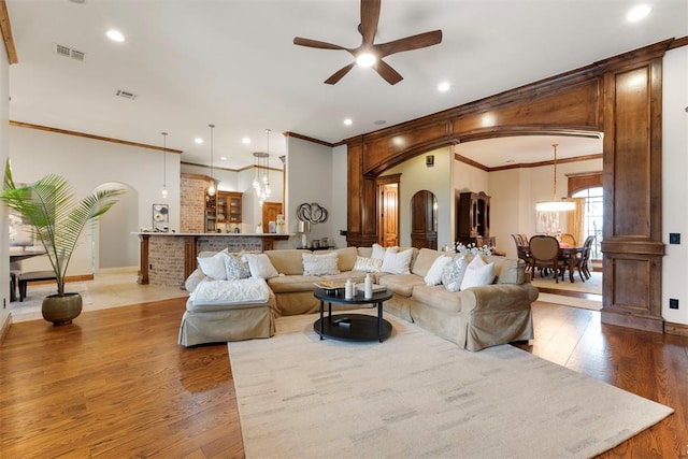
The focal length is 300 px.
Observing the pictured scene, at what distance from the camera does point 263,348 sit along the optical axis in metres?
2.99

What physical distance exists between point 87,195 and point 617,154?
970cm

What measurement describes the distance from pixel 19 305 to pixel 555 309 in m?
7.95

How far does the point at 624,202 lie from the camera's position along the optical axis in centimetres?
366

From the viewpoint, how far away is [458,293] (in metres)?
3.29

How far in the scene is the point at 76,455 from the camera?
1608 mm

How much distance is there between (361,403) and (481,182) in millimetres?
8964

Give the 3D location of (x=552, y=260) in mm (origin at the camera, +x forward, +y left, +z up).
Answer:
(6570, -4492, -673)

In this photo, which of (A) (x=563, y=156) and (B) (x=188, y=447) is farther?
(A) (x=563, y=156)

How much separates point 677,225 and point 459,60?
3.05 metres

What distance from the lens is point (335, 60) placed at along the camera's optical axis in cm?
370

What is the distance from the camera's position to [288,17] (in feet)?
9.69

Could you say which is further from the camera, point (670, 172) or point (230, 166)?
point (230, 166)

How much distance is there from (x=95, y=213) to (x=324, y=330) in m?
3.24

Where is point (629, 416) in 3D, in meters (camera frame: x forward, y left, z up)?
(1.93, -1.81, -1.19)

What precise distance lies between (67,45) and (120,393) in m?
3.84

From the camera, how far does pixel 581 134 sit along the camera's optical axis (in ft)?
13.7

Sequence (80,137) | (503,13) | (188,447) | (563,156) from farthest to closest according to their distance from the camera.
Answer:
1. (563,156)
2. (80,137)
3. (503,13)
4. (188,447)

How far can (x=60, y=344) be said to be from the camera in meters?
3.12

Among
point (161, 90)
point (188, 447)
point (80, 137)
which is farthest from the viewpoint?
point (80, 137)

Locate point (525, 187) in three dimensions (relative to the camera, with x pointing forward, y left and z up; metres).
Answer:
(9.46, -5.63, 1.30)

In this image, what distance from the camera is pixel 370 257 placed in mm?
5258

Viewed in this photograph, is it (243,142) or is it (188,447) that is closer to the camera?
(188,447)
